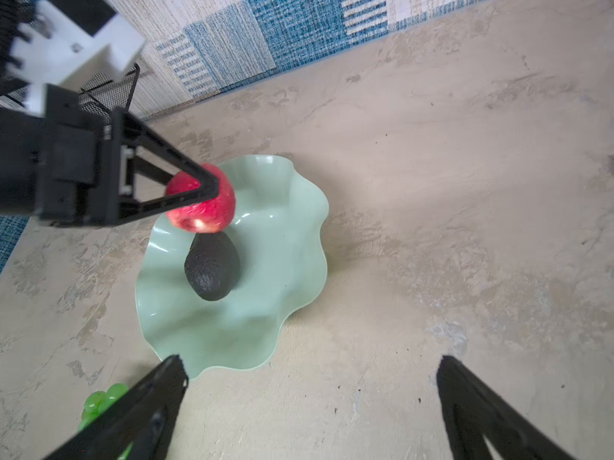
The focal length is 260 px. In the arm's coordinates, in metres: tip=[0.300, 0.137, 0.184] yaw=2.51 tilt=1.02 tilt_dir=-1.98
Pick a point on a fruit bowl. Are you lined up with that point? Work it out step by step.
Fruit bowl: pixel (224, 332)
Going straight down, the gripper lands at: (373, 378)
Offset right in the image ≈ -0.156 m
Offset up in the image ≈ 0.043 m
Image right, in the arm's axes = (cos(yaw), sin(yaw)) = (cos(2.51), sin(2.51)) = (-0.807, 0.590)
Image up, in the arm's axes = (-sin(yaw), cos(yaw)) = (-0.590, -0.807)
Move = offset right × image right + offset up × image up = -0.156 × (-0.807, 0.590) + 0.043 × (-0.590, -0.807) = (0.101, -0.127) m
New position = tip + move = (0.300, 0.137) + (0.101, -0.127) = (0.401, 0.010) m
Distance to move = √(0.101² + (-0.127)²) = 0.162 m
Lined up (within 0.02 m)? 0.162 ≥ 0.02, so no
